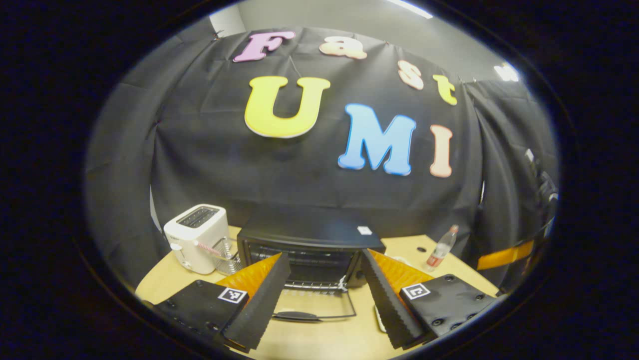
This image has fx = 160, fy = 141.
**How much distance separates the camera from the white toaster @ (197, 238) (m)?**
0.298 meters

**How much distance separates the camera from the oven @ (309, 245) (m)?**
0.310 meters

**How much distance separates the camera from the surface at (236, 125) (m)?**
0.551 meters

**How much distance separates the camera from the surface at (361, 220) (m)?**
0.490 meters

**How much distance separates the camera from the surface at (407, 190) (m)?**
0.689 meters

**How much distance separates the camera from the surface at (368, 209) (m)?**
0.693 meters

